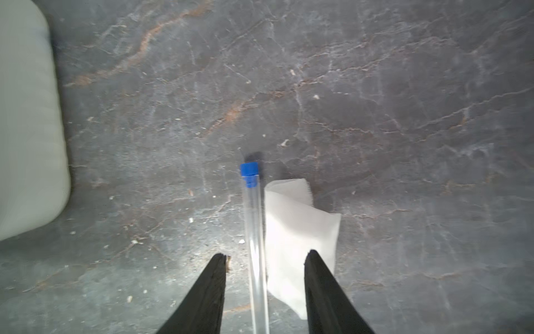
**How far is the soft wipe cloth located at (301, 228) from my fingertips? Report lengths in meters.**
0.079 meters.

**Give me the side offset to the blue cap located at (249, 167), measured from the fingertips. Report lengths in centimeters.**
Left by 1.4 centimeters.

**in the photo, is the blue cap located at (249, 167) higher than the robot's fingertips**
Yes.

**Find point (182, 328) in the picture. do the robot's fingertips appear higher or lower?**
Higher.

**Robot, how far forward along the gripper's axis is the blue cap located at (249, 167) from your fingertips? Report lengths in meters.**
0.088 meters.

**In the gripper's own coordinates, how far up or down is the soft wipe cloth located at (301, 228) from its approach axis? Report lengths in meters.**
Down by 0.036 meters.

